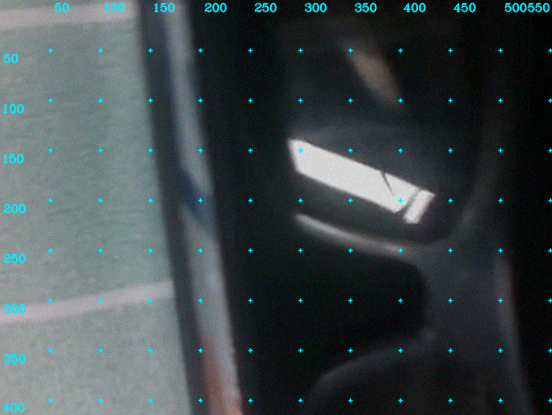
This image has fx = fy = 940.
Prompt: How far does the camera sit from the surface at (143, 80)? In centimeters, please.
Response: 16.0 cm

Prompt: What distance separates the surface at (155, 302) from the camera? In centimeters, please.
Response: 17.0 cm

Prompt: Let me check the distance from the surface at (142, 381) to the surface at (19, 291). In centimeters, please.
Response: 2.8 cm

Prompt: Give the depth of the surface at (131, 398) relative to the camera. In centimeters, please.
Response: 17.4 cm

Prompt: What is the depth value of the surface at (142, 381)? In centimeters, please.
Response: 17.4 cm

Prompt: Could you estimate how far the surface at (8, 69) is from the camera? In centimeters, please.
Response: 15.5 cm

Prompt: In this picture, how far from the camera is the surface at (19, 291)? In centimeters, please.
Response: 16.5 cm

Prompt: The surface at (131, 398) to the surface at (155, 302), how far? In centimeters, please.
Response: 1.9 cm

